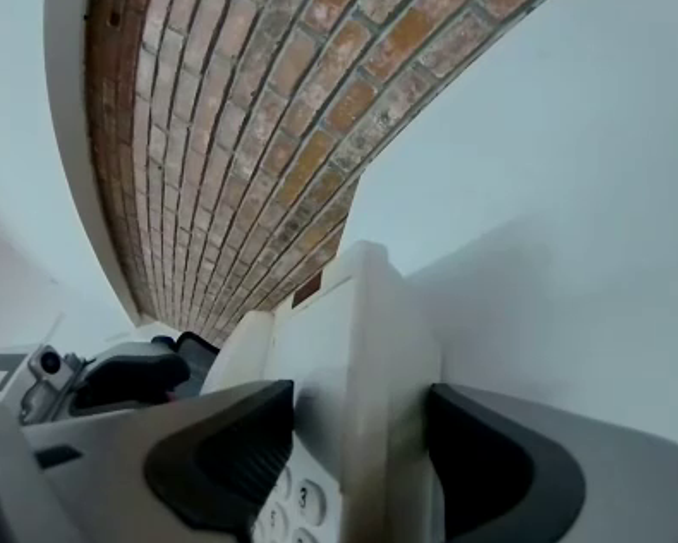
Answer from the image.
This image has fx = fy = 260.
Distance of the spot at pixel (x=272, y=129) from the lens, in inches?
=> 18.4 in
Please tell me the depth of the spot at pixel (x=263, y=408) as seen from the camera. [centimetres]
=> 7.7 cm
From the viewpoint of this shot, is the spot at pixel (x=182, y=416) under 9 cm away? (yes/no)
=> yes
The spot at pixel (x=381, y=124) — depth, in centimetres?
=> 40.7 cm
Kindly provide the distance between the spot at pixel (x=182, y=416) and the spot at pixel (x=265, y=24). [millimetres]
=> 498 mm
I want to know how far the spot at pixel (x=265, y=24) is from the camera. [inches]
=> 12.2 in
